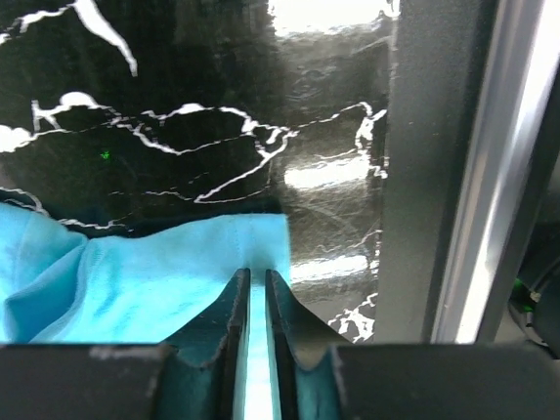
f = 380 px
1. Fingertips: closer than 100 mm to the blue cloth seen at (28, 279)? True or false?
True
